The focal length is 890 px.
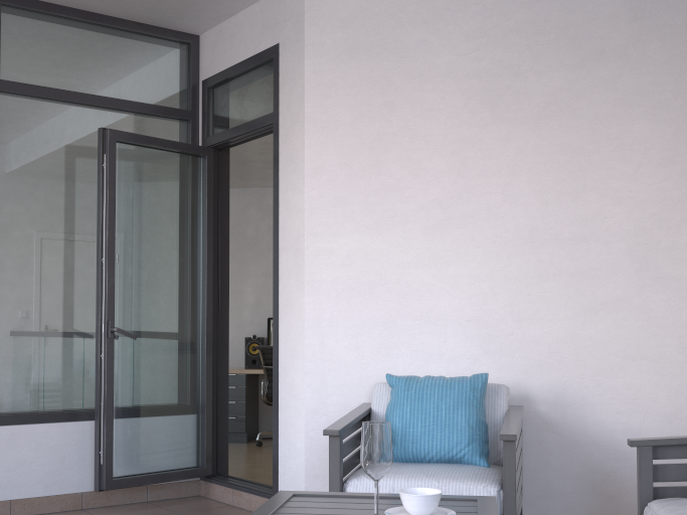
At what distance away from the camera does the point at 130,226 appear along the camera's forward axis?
5095 mm

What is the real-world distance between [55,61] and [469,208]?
254 cm

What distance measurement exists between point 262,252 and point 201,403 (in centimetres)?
440

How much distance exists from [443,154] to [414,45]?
1.93 ft

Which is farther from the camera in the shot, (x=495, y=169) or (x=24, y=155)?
(x=24, y=155)

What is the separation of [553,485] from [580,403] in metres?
0.42

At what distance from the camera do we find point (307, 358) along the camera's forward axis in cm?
461

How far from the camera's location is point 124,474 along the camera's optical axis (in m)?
4.96

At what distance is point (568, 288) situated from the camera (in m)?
4.44

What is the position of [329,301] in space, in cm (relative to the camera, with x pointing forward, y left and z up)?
(461, 7, -23)

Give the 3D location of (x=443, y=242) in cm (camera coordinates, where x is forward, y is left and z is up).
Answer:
(456, -51, 7)

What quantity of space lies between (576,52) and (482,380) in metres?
1.74

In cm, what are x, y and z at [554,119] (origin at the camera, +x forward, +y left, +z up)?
(453, -106, 69)

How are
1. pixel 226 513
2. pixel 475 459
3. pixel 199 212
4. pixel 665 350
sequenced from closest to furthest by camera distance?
pixel 475 459 → pixel 665 350 → pixel 226 513 → pixel 199 212

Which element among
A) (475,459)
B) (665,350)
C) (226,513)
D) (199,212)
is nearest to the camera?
(475,459)

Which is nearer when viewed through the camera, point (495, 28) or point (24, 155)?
point (495, 28)

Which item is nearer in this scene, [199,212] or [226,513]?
[226,513]

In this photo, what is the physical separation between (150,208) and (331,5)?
1.55 meters

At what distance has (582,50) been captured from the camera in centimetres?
454

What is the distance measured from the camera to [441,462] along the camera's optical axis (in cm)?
397

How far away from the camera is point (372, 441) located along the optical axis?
93.5 inches

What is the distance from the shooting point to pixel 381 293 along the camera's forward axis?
4.58 metres

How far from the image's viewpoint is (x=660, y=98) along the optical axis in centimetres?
446
